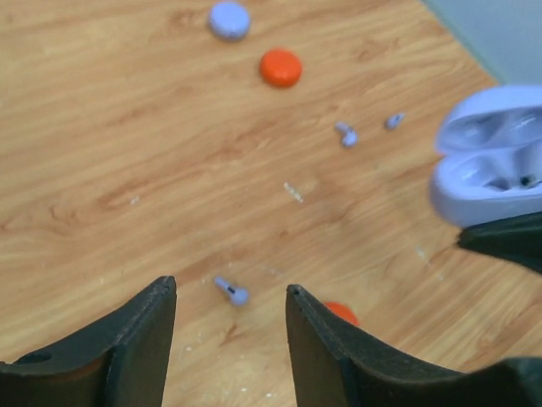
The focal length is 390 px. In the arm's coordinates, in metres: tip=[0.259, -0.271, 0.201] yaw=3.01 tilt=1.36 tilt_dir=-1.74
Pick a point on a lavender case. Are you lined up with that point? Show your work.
Lavender case: at (487, 178)
Going straight down, the gripper lands at: (187, 369)
Offset right in the picture ≈ 0.087 m
Offset up in the picture ≈ 0.035 m
Picture right, in the arm's axes = (cos(yaw), sin(yaw)) = (cos(3.01), sin(3.01)) = (-0.991, 0.131)
Picture up, in the arm's axes = (-sin(yaw), cos(yaw)) = (-0.131, -0.991)
Move = offset right × picture right + offset up × picture up = 0.087 × (-0.991, 0.131) + 0.035 × (-0.131, -0.991) = (-0.091, -0.023) m
Target = tip + move = (0.259, -0.271) + (-0.091, -0.023) = (0.168, -0.294) m
Distance to move = √((-0.091)² + (-0.023)²) = 0.094 m
Lined up (within 0.02 m)? 0.094 ≥ 0.02, so no
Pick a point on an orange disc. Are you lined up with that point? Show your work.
Orange disc: at (279, 67)
Going straight down, the gripper lands at: (187, 369)
Offset right in the picture ≈ 0.075 m
Offset up in the picture ≈ 0.325 m
Picture right, in the arm's axes = (cos(yaw), sin(yaw)) = (cos(3.01), sin(3.01)) = (-0.991, 0.131)
Picture up, in the arm's axes = (-sin(yaw), cos(yaw)) = (-0.131, -0.991)
Move = offset right × picture right + offset up × picture up = 0.075 × (-0.991, 0.131) + 0.325 × (-0.131, -0.991) = (-0.117, -0.312) m
Target = tip + move = (0.259, -0.271) + (-0.117, -0.312) = (0.142, -0.583) m
Distance to move = √((-0.117)² + (-0.312)²) = 0.333 m
Lined up (within 0.02 m)? 0.333 ≥ 0.02, so no
